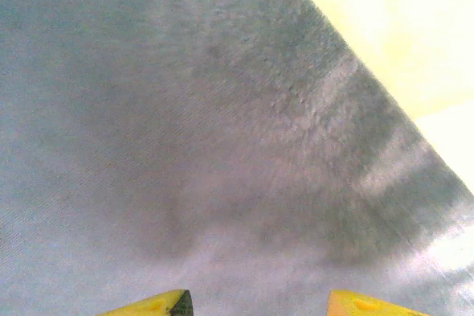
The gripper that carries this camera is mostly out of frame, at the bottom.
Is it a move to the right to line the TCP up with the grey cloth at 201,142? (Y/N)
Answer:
N.
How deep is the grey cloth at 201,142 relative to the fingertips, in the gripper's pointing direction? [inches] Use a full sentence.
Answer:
The approach-axis offset between the TCP and the grey cloth at 201,142 is 0.6 inches.
